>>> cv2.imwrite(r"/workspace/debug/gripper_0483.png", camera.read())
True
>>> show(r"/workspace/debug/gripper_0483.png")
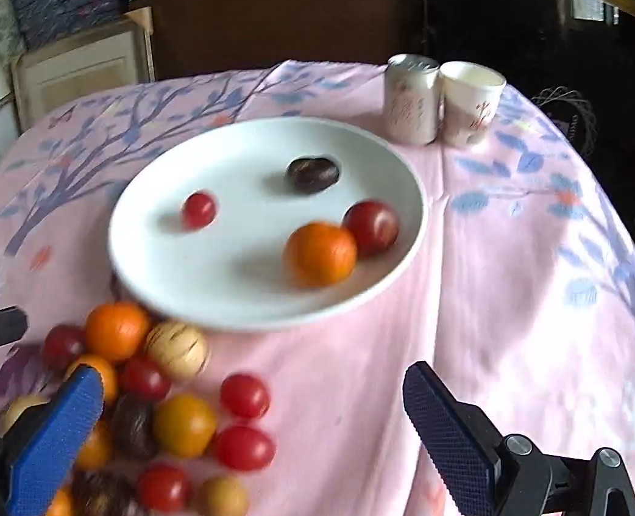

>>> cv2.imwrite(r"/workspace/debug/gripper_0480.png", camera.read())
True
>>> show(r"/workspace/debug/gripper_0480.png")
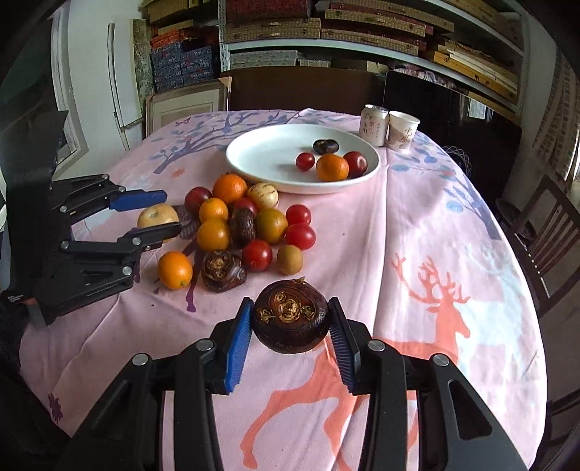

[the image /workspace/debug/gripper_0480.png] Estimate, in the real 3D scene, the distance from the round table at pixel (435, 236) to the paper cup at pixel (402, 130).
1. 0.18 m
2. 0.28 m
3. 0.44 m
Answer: 2
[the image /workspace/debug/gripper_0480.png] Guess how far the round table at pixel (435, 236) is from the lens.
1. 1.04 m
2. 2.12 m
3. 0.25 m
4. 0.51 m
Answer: 3
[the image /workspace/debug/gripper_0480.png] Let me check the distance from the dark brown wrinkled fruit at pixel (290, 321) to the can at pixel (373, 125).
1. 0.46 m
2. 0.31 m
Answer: 1
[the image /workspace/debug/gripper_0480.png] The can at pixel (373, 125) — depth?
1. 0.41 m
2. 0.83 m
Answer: 1
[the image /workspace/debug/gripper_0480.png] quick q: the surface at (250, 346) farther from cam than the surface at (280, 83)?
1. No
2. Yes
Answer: 1
